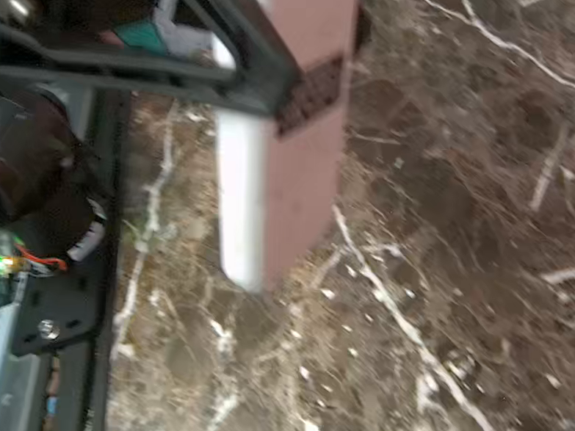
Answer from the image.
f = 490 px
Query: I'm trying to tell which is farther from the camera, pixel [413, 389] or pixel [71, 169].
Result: pixel [71, 169]
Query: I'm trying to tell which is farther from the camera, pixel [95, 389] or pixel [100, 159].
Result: pixel [100, 159]
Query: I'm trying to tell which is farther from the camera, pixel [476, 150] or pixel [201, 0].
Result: pixel [476, 150]
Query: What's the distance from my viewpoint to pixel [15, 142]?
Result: 0.345 m
